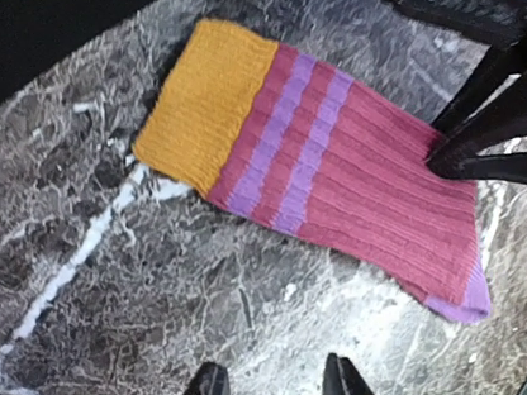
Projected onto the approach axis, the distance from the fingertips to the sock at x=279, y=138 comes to 114 mm.
